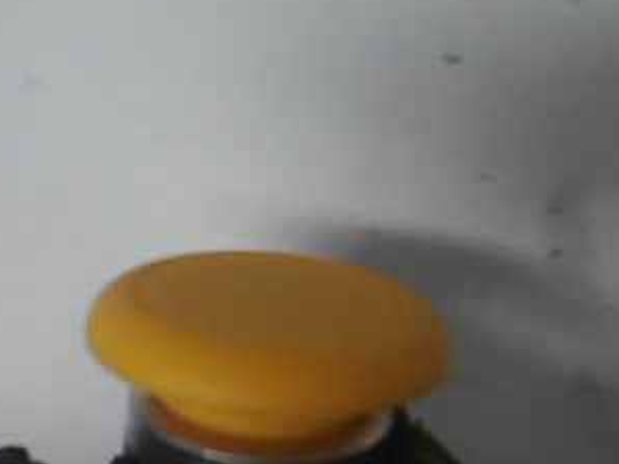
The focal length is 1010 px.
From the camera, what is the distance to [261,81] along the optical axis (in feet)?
0.541

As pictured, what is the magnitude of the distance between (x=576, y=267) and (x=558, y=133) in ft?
0.066

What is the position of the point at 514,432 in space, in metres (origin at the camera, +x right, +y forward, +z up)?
(0.031, 0.162, -0.031)

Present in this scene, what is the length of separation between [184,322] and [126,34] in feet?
0.270

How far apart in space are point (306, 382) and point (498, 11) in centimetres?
8.3

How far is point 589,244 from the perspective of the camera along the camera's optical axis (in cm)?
15.7

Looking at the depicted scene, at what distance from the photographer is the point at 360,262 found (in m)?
0.164

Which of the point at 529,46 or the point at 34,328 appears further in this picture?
the point at 34,328

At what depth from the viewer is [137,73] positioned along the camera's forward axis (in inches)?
6.66

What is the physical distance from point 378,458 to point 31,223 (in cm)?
9.6

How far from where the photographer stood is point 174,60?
0.551 feet

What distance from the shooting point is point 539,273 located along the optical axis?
0.159m

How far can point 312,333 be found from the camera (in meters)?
0.103

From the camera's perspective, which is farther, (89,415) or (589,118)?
(89,415)

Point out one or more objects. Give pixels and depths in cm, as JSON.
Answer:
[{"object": "yellow cap", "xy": [269, 339], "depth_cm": 10.0}]

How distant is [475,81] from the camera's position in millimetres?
158

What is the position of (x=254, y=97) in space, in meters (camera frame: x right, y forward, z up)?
(-0.009, 0.165, 0.022)
